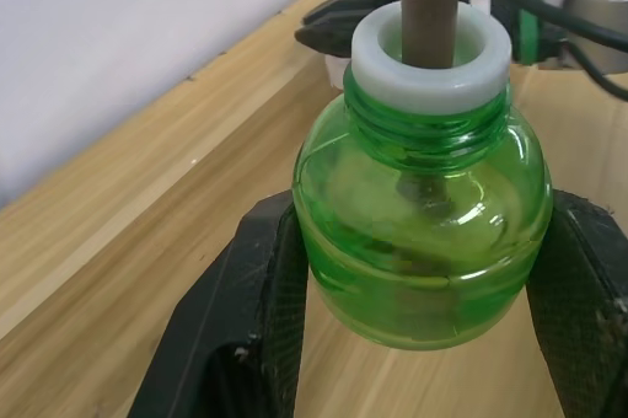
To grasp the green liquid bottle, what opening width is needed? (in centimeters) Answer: 3.9
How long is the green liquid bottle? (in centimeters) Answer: 5.5
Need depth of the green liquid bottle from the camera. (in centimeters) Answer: 6.9
